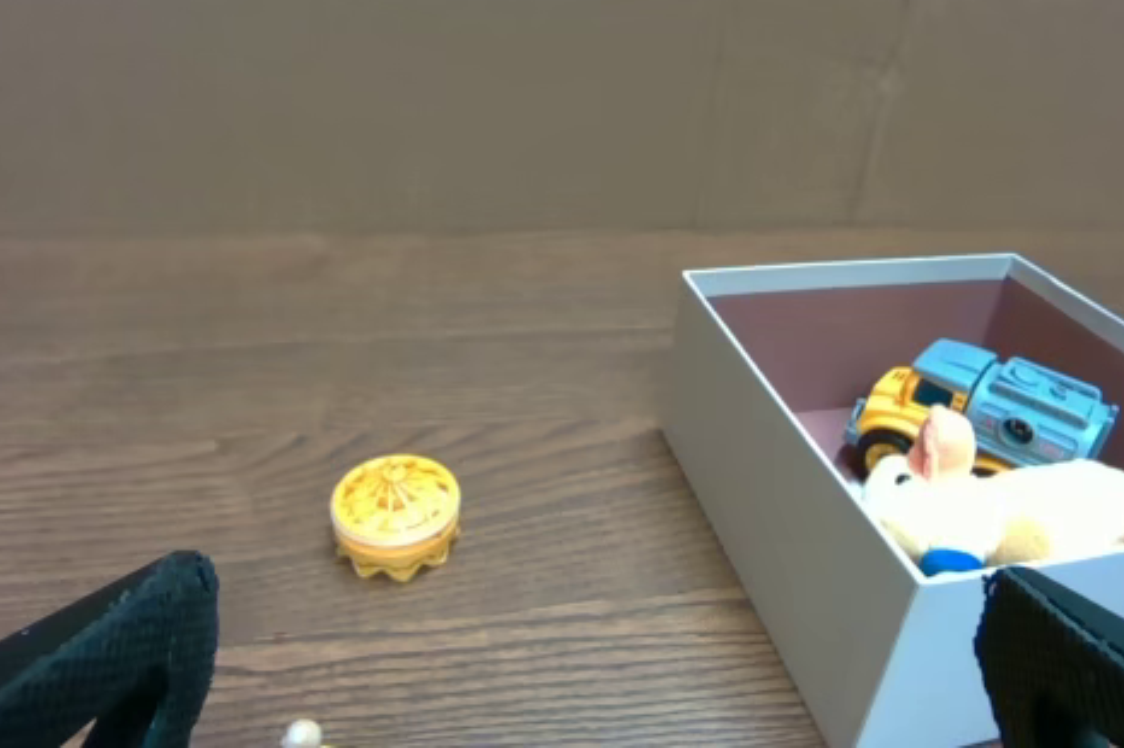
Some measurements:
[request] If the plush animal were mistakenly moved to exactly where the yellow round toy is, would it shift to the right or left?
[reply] left
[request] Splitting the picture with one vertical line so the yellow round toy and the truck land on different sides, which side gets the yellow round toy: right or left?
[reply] left
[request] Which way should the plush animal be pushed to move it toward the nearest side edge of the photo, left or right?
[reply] right
